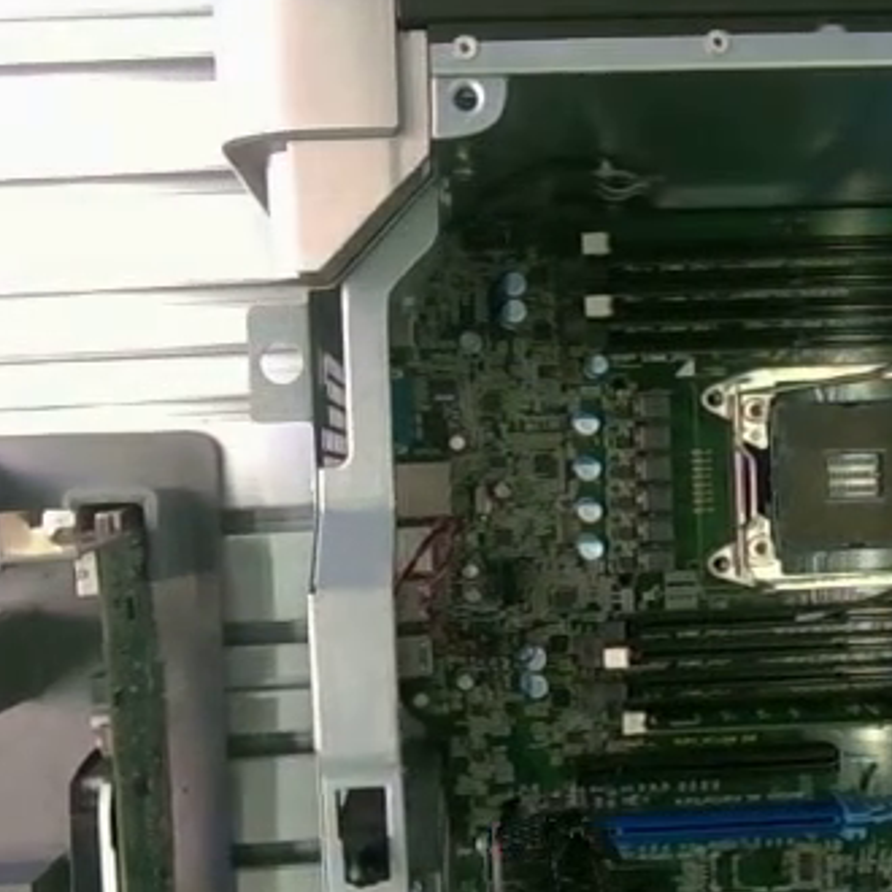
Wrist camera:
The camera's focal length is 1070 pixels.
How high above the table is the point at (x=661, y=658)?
about 1.6cm
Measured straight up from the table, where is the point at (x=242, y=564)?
about 0.0cm
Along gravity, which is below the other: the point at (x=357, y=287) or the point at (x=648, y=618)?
the point at (x=648, y=618)
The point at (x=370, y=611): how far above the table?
about 16.6cm
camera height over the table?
about 37.4cm
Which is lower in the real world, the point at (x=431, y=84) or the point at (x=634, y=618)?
the point at (x=634, y=618)
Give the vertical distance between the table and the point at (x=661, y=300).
about 1.8cm
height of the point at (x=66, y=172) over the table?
about 0.0cm
